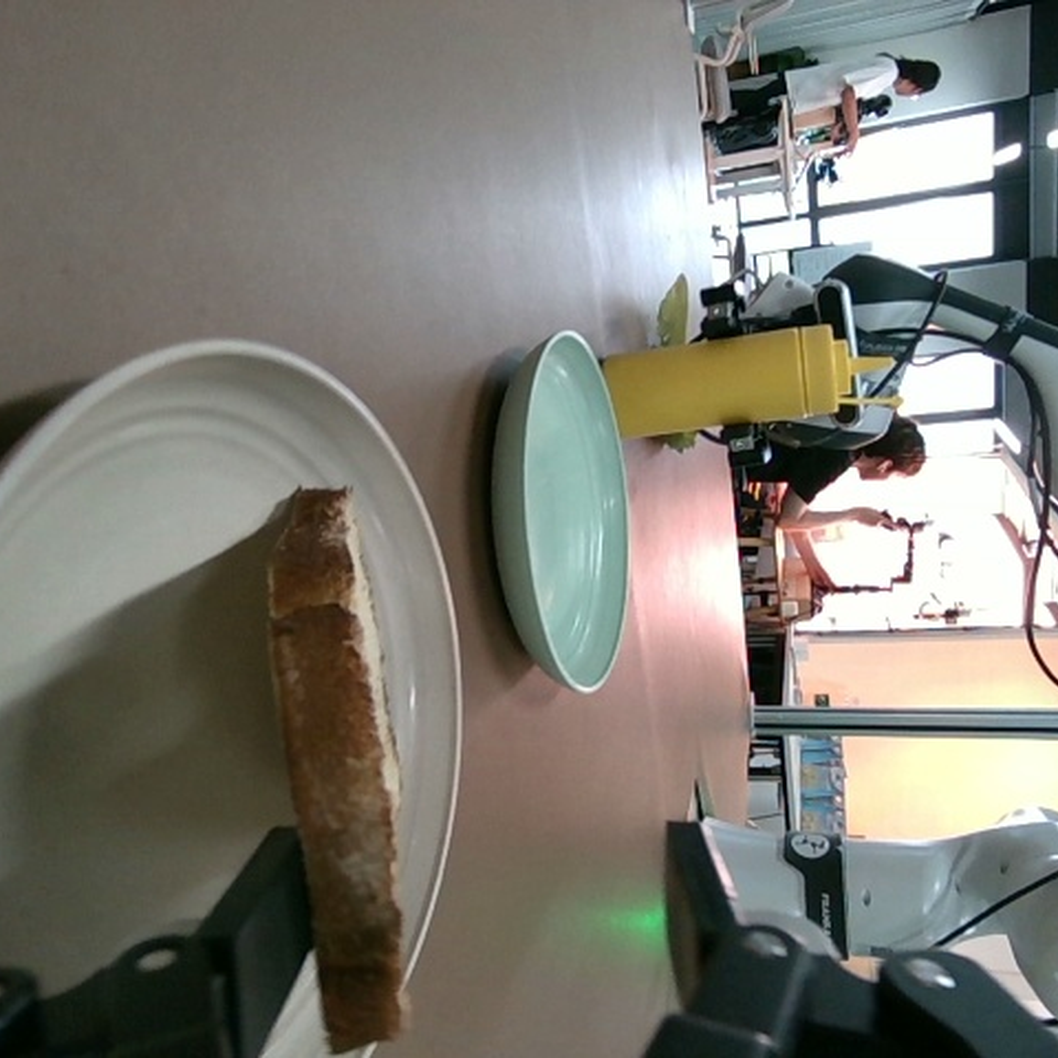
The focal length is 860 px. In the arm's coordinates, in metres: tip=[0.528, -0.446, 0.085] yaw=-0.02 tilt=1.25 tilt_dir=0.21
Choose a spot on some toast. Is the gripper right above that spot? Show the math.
Toast: at (331, 728)
Going straight down, the gripper lands at: (142, 835)
Error right in the image ≈ -0.037 m, after correcting for the viewing angle (in raw pixels, the point is right of the landing spot)
Error up in the image ≈ 0.028 m
Image right, in the arm's axes = (cos(yaw), sin(yaw)) = (cos(-0.02), sin(-0.02)) = (1.000, -0.020)
Image up, in the arm's axes = (-sin(yaw), cos(yaw)) = (0.020, 1.000)
Move = error right * image right + error up * image up = -0.037 * (1.000, -0.020) + 0.028 * (0.020, 1.000) = (-0.036, 0.029) m
Goal = tip + move = (0.528, -0.446) + (-0.036, 0.029) = (0.492, -0.417) m
Distance to move = sqrt((-0.036)^2 + 0.029^2) = 0.046 m
Lined up (within 0.02 m)? 0.046 >= 0.02, so no
